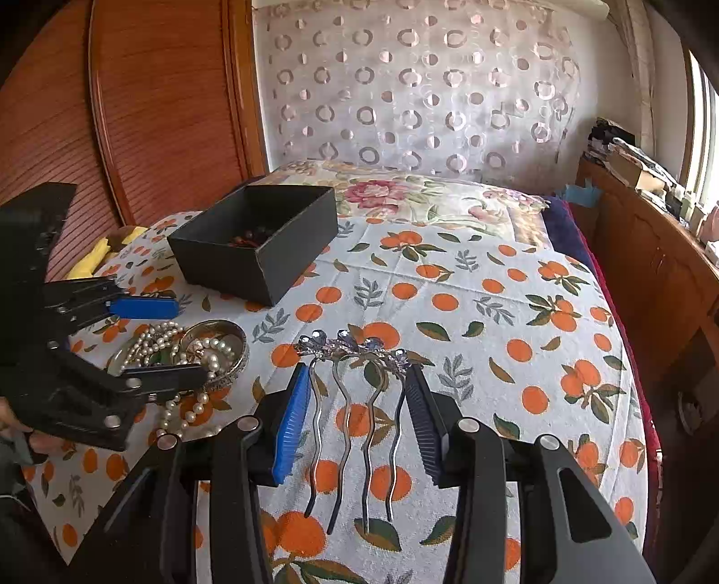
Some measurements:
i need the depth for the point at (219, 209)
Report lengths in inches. 11.1 in
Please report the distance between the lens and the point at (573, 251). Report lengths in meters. 0.766 m
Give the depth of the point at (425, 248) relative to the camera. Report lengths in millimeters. 282 mm
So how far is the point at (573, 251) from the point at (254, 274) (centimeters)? 101.7 cm
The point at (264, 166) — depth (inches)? 87.9 in
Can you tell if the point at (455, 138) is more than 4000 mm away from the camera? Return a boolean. false
